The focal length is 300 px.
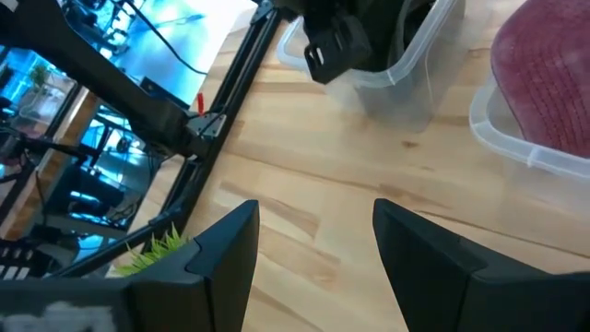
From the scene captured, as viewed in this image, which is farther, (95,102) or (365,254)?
(95,102)

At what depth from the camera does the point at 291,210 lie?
468 millimetres

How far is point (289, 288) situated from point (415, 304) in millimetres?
369

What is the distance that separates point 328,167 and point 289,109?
0.157m

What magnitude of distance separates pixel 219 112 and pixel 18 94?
1744mm

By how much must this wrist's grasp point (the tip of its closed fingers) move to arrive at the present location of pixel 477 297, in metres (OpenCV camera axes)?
(0.024, 0.006, -0.053)

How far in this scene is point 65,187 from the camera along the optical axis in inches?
57.86

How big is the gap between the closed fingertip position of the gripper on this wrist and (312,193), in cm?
35.1

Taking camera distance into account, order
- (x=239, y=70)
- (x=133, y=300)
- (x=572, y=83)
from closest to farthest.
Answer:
(x=133, y=300)
(x=572, y=83)
(x=239, y=70)

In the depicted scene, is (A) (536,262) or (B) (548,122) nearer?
(B) (548,122)

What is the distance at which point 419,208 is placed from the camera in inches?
14.31

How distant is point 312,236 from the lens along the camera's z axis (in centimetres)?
43.1

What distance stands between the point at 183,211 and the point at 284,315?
0.298 metres

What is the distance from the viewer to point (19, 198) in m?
1.323

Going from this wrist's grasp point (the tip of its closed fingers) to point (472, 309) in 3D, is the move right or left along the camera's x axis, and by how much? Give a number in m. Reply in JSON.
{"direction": "right", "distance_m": 0.024}

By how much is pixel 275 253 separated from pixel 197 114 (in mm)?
340

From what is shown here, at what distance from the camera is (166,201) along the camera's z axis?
2.061 feet

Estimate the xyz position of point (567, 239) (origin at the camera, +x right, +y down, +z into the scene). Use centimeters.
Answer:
(25.7, 6.9, 28.0)

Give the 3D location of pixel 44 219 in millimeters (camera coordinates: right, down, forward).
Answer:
(-1138, 244, 1351)

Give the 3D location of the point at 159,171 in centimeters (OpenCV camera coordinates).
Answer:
(-31.9, 1.3, 70.5)

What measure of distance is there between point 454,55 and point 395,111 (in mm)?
109

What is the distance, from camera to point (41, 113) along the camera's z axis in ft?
5.003

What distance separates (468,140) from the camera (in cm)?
36.3

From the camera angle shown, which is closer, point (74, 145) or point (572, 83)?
point (572, 83)

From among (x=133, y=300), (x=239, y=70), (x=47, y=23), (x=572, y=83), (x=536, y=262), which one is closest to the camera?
(x=133, y=300)

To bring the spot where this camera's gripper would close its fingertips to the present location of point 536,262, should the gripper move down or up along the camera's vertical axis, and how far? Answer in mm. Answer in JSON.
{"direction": "down", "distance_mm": 74}

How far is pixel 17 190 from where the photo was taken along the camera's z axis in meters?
1.355
